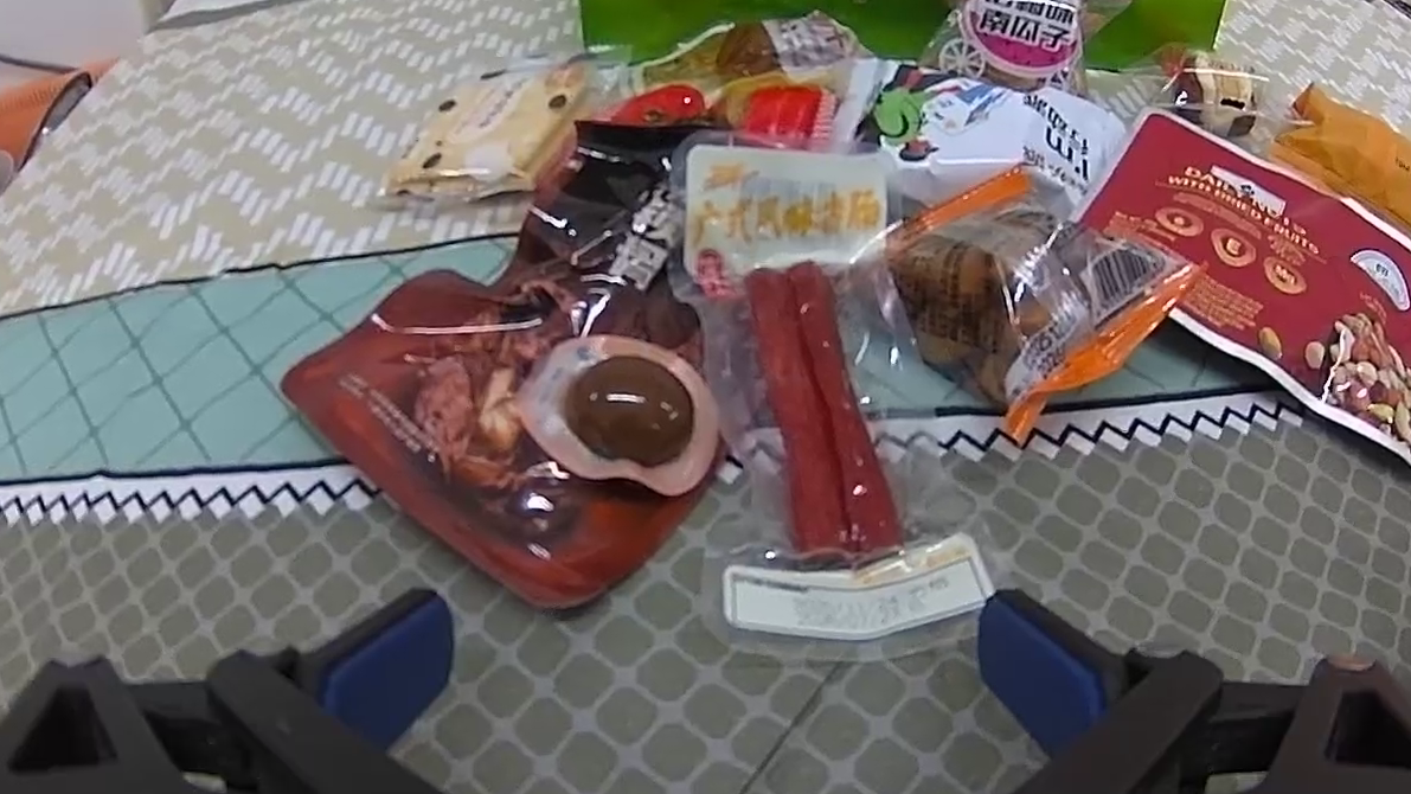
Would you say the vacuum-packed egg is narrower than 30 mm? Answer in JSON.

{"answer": false}

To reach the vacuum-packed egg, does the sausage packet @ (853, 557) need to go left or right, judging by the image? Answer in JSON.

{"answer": "left"}

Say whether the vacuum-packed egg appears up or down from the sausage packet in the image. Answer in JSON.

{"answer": "up"}

